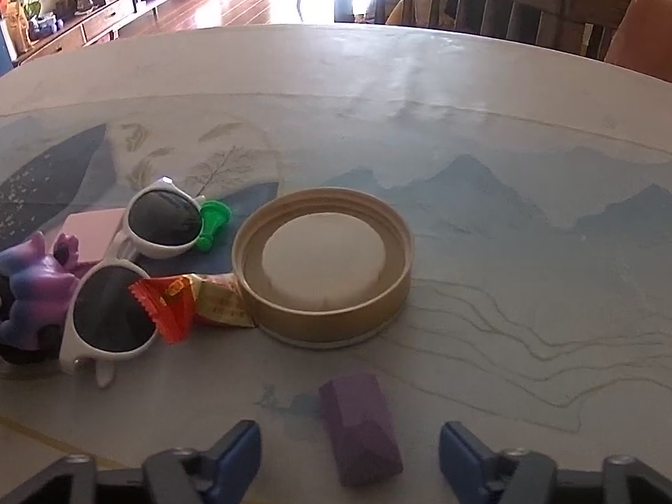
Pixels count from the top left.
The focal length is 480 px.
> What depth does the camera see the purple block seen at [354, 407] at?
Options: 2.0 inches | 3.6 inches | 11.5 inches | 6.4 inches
6.4 inches
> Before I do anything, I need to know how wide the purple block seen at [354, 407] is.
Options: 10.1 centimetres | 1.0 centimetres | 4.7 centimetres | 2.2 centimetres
2.2 centimetres
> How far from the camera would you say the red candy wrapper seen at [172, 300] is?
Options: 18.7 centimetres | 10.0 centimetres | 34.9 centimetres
18.7 centimetres
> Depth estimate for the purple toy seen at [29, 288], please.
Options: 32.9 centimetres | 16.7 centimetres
16.7 centimetres
